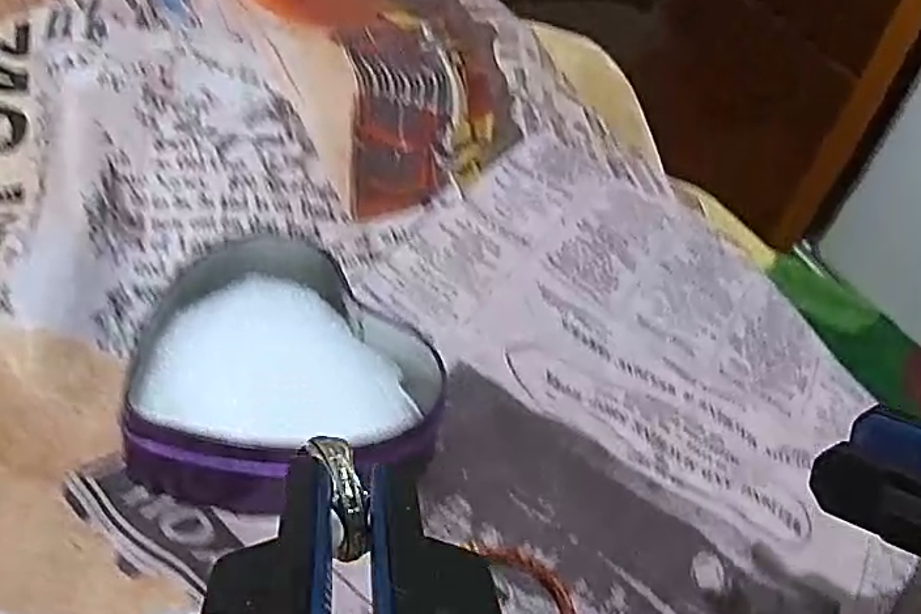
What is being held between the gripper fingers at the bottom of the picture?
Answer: It is a shiny metallic ring.
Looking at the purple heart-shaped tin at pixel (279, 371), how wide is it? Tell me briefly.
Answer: It's about 99 mm across.
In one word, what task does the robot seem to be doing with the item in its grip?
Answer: Placing
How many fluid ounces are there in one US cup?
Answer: 8 fluid ounces
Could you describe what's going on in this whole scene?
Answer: A gripper with black and blue fingers holds a metallic ring near an open heart-shaped container with a white lining or filling. The surface beneath is covered in a newspaper-style print with text and pictures. Part of another black and blue object shows at the right edge, and there is a dark brown area at the top right.
